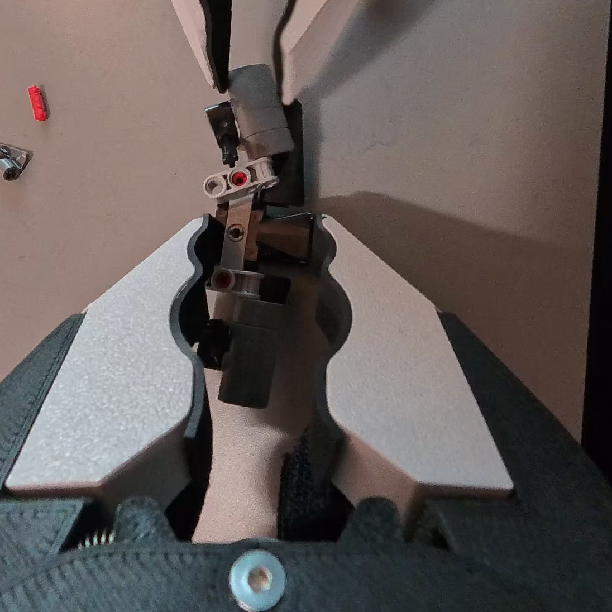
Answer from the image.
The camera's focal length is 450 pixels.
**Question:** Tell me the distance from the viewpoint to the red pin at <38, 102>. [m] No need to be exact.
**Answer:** Approximately 0.17 m.

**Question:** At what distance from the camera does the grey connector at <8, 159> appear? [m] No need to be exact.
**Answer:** Approximately 0.18 m.

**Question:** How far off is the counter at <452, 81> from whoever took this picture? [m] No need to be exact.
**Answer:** Approximately 0.15 m.

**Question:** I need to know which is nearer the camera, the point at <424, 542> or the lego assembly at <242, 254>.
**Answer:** The point at <424, 542>.

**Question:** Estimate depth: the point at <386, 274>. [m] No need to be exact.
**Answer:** Approximately 0.11 m.

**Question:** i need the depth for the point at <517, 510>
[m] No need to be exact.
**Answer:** Approximately 0.07 m.

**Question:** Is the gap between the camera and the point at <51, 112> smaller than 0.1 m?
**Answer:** No.

